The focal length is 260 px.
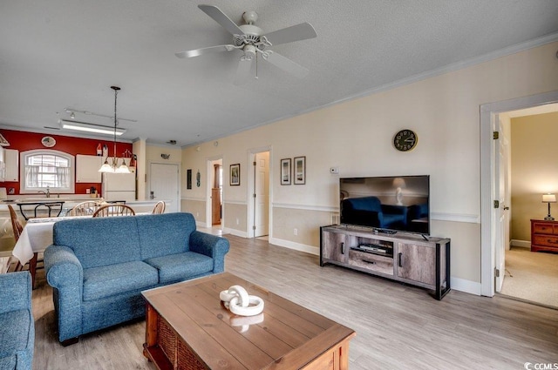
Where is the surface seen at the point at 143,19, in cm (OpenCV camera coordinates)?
(-118, -145, 225)

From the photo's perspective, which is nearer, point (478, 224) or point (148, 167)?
point (478, 224)

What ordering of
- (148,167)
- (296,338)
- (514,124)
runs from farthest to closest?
(148,167) > (514,124) > (296,338)

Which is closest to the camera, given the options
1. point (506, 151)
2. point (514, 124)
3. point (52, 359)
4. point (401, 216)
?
point (52, 359)

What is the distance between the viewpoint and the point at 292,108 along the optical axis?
15.7 ft

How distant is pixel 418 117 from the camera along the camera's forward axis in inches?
134

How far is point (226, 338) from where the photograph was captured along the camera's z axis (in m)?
1.28

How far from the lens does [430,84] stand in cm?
329

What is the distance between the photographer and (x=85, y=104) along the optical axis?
455 centimetres

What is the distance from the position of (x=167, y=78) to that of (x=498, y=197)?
4387 millimetres

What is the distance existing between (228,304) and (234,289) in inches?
3.6

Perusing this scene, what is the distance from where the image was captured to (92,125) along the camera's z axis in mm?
4992

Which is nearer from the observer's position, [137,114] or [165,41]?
[165,41]

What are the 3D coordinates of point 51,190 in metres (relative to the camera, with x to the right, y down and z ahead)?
(-5.85, 0.13, 6.62)

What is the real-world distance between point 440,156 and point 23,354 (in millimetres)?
3912

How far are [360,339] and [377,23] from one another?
2.71 meters

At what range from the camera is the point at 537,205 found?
486cm

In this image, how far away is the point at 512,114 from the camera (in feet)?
12.6

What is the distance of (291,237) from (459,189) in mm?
2970

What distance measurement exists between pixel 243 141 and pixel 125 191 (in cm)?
375

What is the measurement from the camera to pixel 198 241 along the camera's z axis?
2.95 metres

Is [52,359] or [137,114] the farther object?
[137,114]

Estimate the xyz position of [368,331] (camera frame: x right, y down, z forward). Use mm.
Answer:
(754, 1236, 2180)
